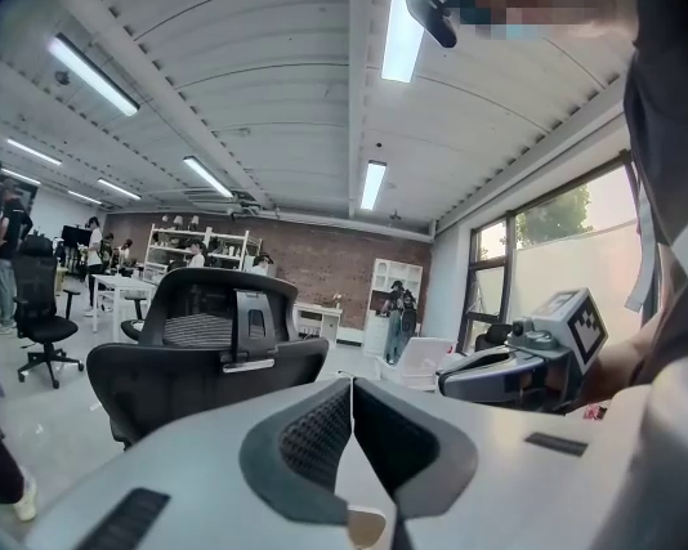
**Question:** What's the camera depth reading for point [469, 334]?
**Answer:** about 2.9m

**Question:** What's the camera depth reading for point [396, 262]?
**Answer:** about 4.0m

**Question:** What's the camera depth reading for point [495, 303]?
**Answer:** about 2.5m

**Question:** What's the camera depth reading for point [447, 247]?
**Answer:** about 3.4m

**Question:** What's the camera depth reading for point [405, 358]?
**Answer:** about 1.4m

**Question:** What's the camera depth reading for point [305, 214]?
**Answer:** about 4.1m

